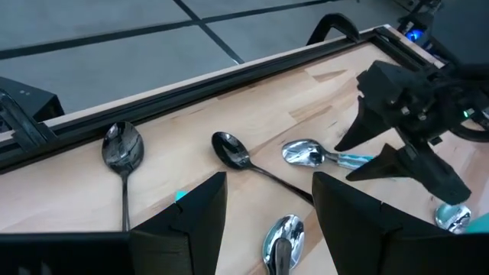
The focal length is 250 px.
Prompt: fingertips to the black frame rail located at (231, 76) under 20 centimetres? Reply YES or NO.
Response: NO.

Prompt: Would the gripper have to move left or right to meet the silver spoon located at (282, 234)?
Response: Right.

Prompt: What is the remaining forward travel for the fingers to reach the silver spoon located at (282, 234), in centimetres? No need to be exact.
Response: Approximately 10 centimetres.

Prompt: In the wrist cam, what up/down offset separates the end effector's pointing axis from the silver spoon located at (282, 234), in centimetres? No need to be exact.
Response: 11 centimetres down.

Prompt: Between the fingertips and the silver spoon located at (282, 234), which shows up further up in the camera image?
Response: The fingertips.

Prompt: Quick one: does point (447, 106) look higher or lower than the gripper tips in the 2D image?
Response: Higher.

